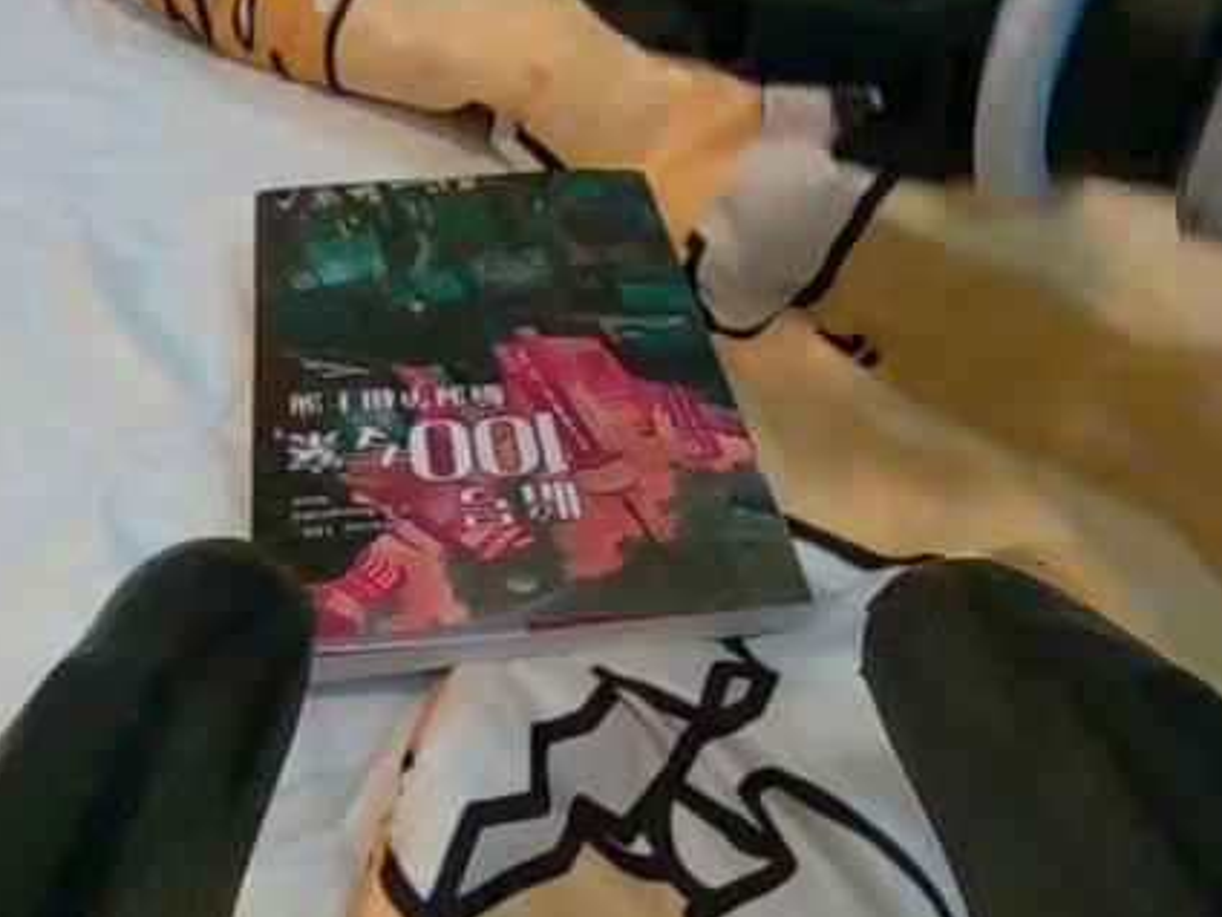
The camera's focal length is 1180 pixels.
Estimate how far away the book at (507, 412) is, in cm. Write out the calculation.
Real span ≈ 13.5 cm
Edge pixels: (256, 440), (728, 388)
Apparent span = √((728 − 256)² + (440 − 388)²) = 475 px
Depth = focal length × real span ÷ apparent span = 1180 × 13.5 ÷ 475 = 33.5 cm
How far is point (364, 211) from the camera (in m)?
0.39
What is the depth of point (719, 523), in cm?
30.3
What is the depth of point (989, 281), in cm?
32.4
